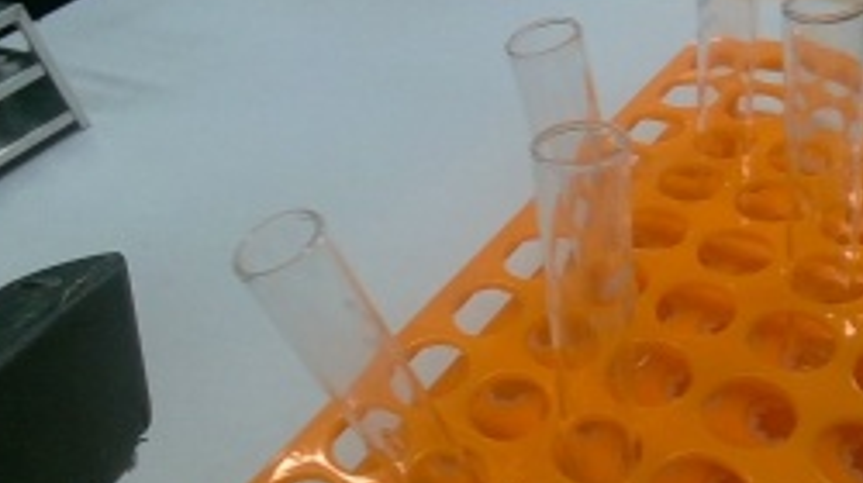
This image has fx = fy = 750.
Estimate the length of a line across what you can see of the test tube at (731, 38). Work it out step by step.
Real span: about 1.4 cm
Edges: (700, 38), (755, 39)
Span in the image = sqrt((755 - 700)^2 + (39 - 38)^2) = 55 px
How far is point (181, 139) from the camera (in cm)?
40.0
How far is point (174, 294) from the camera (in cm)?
30.1
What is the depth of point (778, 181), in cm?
20.4
